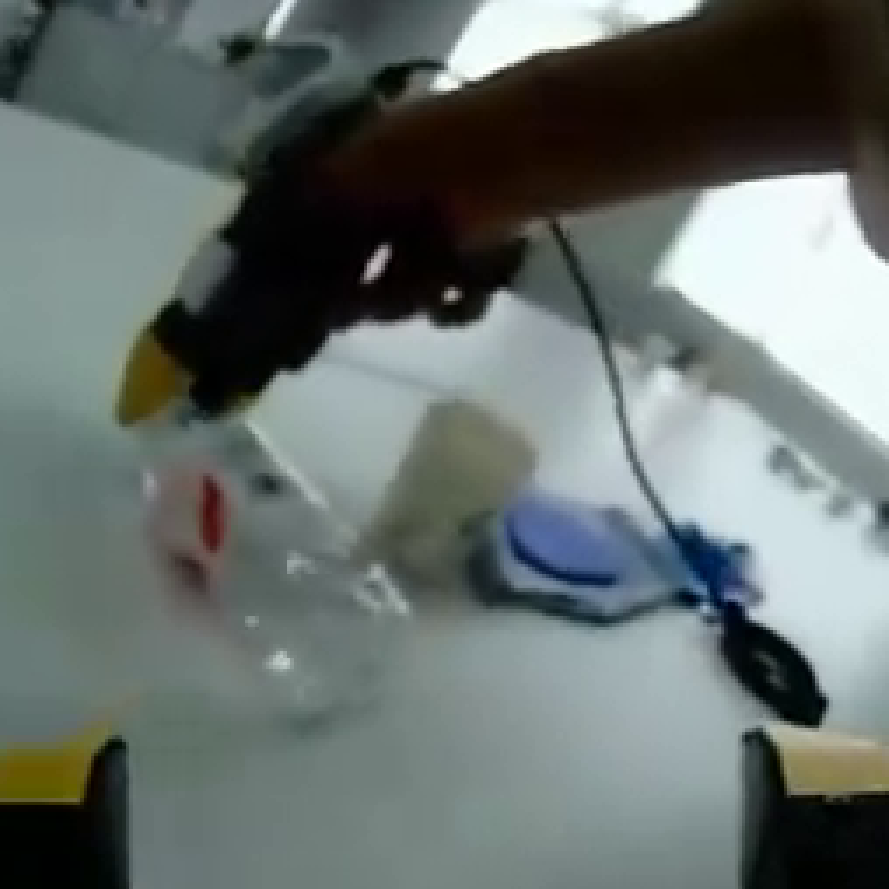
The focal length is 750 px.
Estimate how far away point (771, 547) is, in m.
0.842
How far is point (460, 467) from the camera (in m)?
0.365
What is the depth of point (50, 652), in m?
0.225
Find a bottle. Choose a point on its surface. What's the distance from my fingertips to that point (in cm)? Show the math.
Where the fingertips would meet: at (400, 716), depth ~ 12.4 cm
Bottle: at (253, 547), depth ~ 27.7 cm
Forward = object depth - fingertip depth = 27.7 - 12.4 = 15.3 cm
Right of the fingertips ~ -5.9 cm
Down from the fingertips ~ -0.5 cm
Distance = sqrt(forward**2 + right**2 + down**2) = sqrt(15.3**2 + (-5.9)**2 + (-0.5)**2) = 16.4 cm
